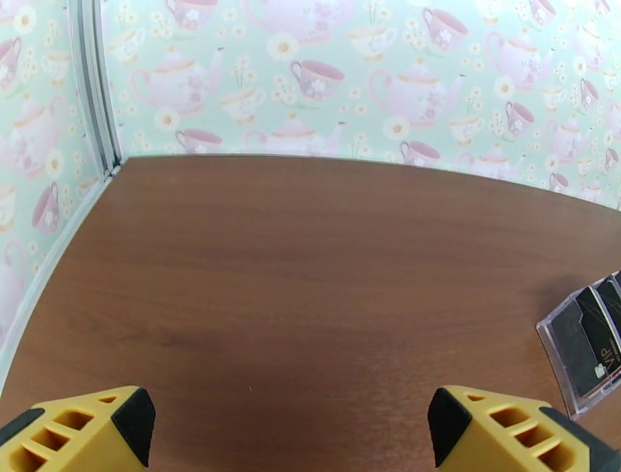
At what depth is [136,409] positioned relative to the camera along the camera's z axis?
0.078 meters

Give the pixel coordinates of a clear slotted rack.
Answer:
[554, 355]

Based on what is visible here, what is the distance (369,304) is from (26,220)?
36.1 cm

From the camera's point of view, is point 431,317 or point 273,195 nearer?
point 431,317

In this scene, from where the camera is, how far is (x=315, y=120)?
389mm

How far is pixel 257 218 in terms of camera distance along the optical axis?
311 mm

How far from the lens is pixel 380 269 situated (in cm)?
27.4

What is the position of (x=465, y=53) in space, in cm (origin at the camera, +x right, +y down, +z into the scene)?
(21.4, -24.2, 31.6)

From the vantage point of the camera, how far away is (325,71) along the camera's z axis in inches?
13.62

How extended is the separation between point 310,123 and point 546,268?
33.8cm

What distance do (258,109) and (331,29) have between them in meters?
0.135

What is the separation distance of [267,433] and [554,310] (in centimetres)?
26.6

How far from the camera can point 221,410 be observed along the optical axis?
0.587 ft

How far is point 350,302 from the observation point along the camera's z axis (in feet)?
0.811

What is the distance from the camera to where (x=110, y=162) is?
0.391 m

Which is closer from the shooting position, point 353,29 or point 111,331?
point 111,331

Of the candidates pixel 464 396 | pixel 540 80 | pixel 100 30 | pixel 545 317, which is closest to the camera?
pixel 464 396

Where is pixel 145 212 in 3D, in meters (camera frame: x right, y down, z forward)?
(-0.155, -0.033, 0.309)
